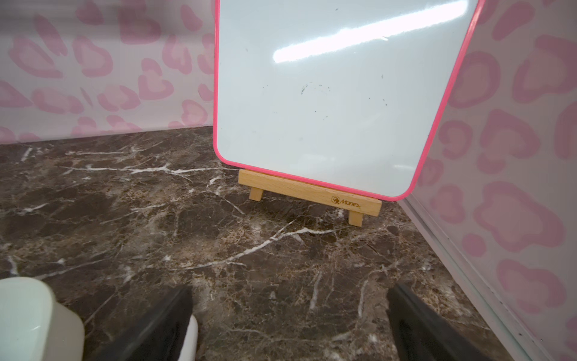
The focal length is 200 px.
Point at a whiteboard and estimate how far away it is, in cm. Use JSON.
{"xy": [328, 93], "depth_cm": 24.5}
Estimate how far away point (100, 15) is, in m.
0.34
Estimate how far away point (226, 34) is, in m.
0.25
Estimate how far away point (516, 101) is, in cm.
25.4
